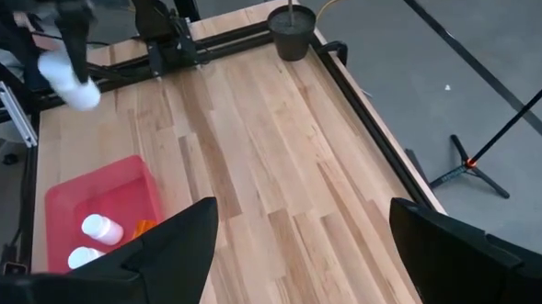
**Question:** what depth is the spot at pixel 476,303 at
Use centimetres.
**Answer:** approximately 6.6 centimetres

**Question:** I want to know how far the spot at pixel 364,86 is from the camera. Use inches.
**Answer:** approximately 73.3 inches

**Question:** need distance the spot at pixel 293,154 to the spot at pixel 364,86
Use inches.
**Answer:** approximately 54.7 inches

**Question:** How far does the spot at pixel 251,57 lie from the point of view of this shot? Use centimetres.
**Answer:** approximately 81.8 centimetres

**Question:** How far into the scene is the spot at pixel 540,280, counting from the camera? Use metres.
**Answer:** approximately 0.052 metres

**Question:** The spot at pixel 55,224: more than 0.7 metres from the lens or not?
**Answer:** no

